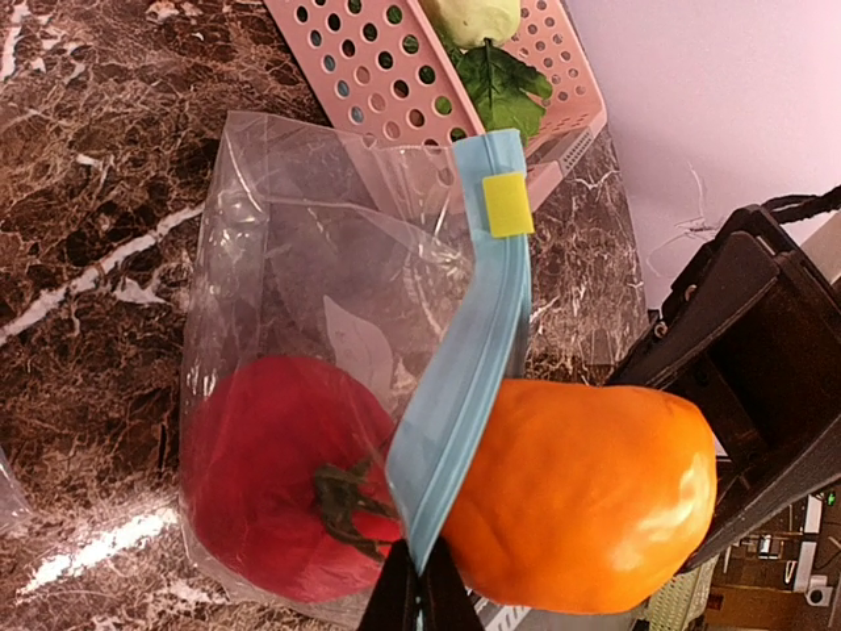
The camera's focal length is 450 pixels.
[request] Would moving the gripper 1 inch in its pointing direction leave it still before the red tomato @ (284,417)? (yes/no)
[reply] Yes.
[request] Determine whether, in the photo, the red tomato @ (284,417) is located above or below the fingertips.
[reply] In the photo, the red tomato @ (284,417) is above the fingertips.
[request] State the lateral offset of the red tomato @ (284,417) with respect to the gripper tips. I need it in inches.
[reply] 1.5 inches to the left or so.
